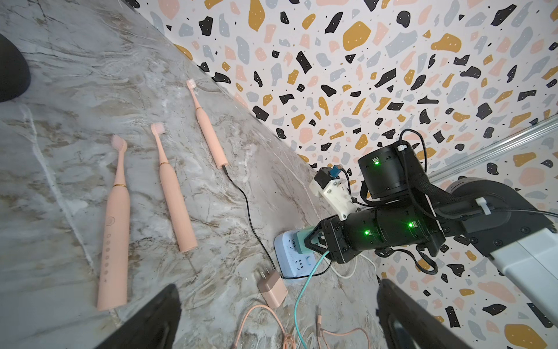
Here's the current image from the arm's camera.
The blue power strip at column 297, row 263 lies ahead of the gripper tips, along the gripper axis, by 23.0 centimetres.
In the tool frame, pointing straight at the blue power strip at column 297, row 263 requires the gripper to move down.
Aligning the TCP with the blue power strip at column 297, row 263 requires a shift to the right.
